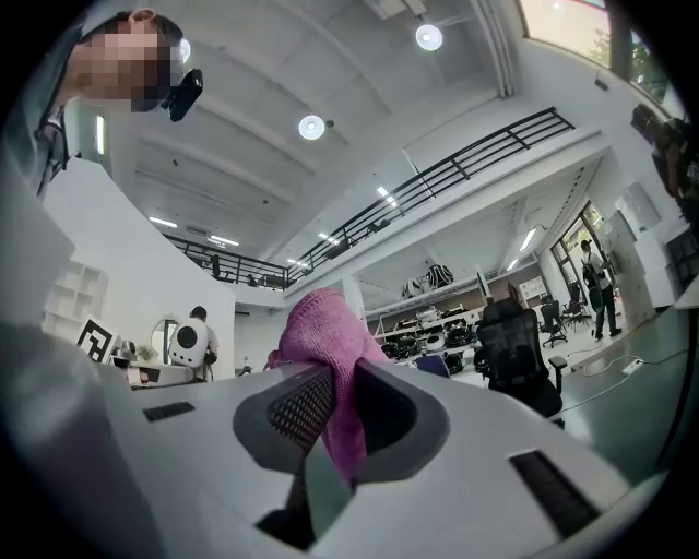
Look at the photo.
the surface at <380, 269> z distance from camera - 3837 millimeters.
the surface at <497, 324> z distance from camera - 1057 millimeters.
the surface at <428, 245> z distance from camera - 2816 millimeters.
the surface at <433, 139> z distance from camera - 2690 millimeters.
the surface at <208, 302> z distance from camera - 1872 millimeters.
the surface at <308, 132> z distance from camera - 2682 millimeters.
